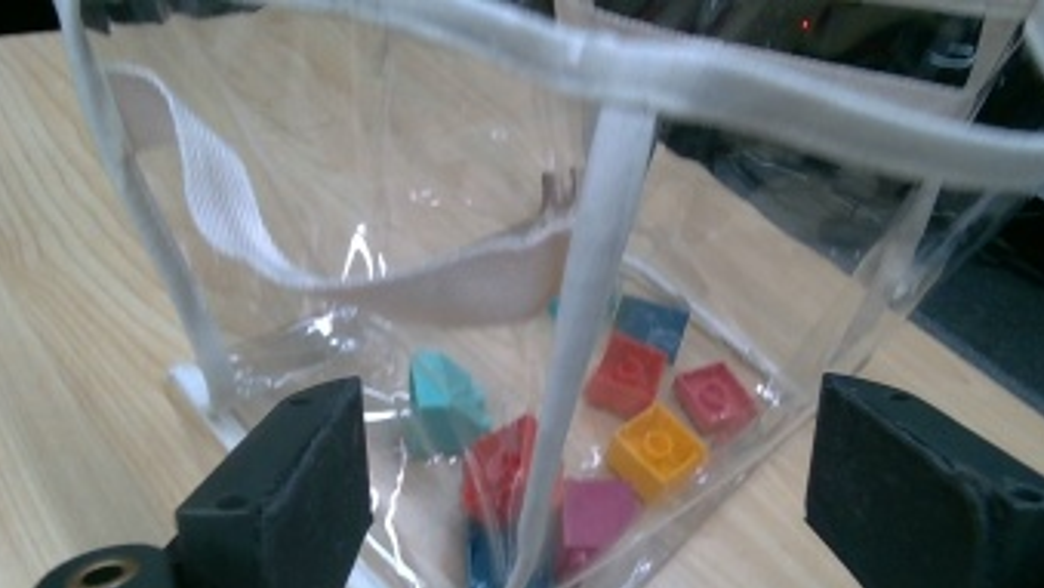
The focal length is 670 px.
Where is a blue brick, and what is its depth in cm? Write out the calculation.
Position in the image: (448, 423)
Edge pixels: (446, 358), (446, 454)
Apparent span = 454 - 358 = 96 px
Actual span ≈ 4.1 cm
Distance from the camera = focal length · actual span / apparent span = 670 · 4.1 / 96 = 28.6 cm
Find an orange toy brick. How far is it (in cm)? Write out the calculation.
Position in the image: (657, 454)
Edge pixels: (626, 423), (685, 482)
Apparent span = √((685 - 626)² + (482 - 423)²) = 83 px
Actual span ≈ 3.7 cm
Distance from the camera = focal length · actual span / apparent span = 670 · 3.7 / 83 = 29.9 cm
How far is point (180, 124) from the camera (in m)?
0.19
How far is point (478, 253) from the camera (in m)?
0.14
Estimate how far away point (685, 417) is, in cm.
33.5
